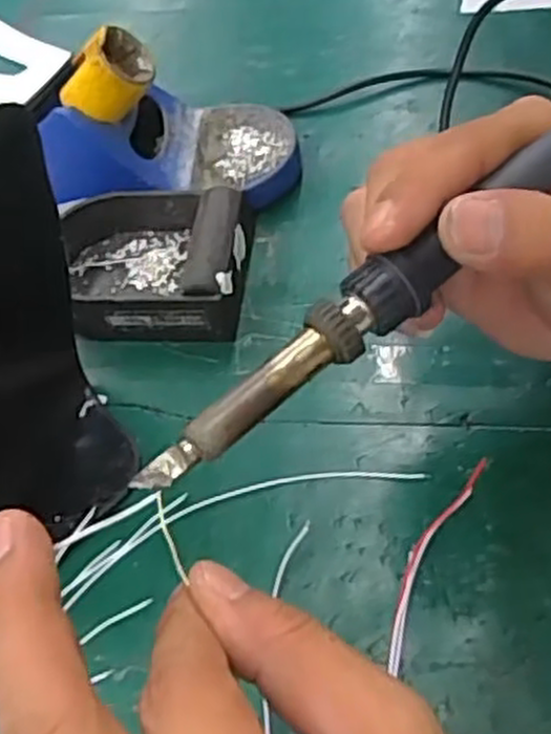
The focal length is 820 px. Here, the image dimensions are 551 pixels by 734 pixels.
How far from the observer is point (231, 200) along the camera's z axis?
407 millimetres

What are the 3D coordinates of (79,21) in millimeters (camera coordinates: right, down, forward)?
(-136, -241, 565)

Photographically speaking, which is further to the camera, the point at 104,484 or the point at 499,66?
the point at 499,66

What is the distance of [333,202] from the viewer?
0.443m

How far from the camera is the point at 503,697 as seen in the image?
0.294 meters

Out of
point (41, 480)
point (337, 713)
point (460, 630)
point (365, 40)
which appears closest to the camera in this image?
point (337, 713)

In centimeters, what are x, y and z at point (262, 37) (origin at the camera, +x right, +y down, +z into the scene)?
(-0.8, -22.0, 53.3)

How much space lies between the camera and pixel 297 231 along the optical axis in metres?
0.432

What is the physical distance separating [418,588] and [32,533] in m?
0.180

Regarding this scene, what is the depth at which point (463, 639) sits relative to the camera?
0.308 m

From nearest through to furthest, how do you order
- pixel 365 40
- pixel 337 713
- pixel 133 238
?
pixel 337 713
pixel 133 238
pixel 365 40

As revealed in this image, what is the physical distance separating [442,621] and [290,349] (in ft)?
0.486

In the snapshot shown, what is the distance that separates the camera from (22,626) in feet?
0.577

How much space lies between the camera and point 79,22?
1.854 feet

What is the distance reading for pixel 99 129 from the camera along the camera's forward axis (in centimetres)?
41.5

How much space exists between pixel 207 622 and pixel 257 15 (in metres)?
0.459

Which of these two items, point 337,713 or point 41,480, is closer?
point 337,713

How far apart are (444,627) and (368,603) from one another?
0.098 ft

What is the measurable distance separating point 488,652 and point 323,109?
32.1 cm

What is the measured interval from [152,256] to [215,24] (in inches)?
8.45

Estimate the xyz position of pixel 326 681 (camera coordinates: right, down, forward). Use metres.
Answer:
(0.012, 0.071, 0.192)

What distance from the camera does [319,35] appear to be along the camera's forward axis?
523mm

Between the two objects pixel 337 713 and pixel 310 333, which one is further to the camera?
pixel 310 333
